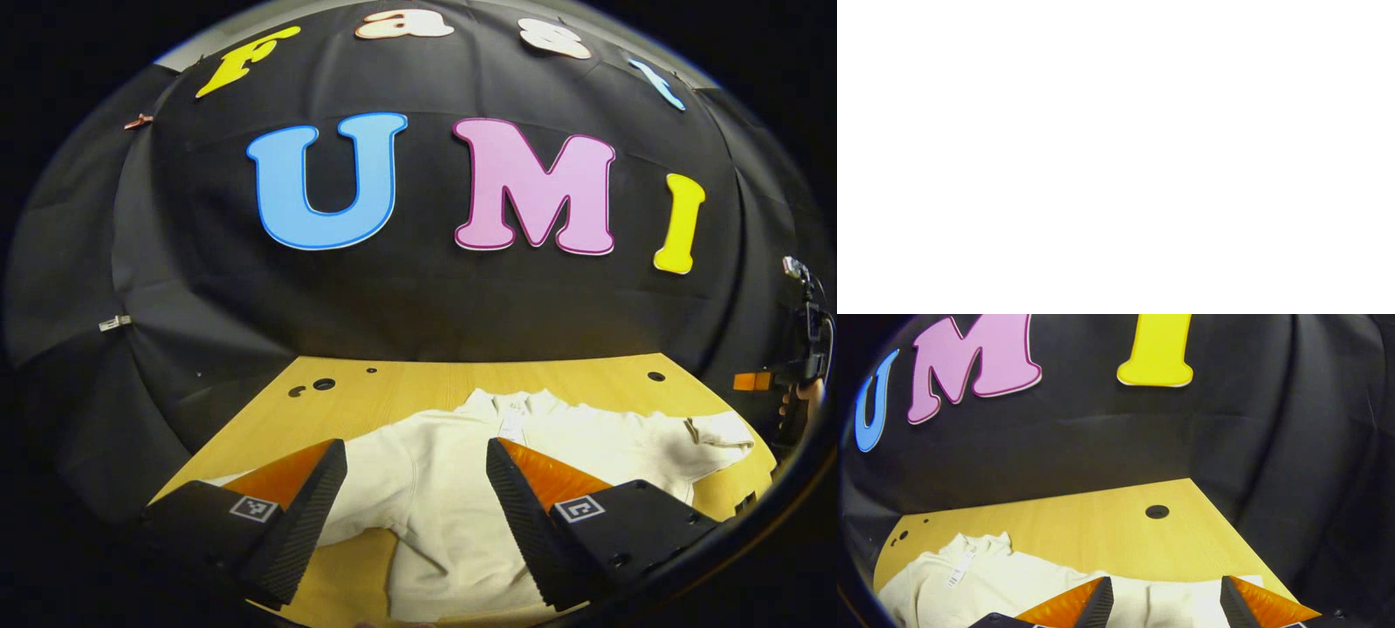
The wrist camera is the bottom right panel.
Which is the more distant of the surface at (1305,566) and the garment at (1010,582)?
the surface at (1305,566)
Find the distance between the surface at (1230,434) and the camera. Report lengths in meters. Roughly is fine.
around 0.52 meters
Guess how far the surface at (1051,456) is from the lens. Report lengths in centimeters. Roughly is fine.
around 50 centimeters
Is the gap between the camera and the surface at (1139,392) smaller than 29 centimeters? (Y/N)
N
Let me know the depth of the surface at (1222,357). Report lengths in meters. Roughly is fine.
around 0.40 meters
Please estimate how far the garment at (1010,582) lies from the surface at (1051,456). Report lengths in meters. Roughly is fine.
around 0.32 meters
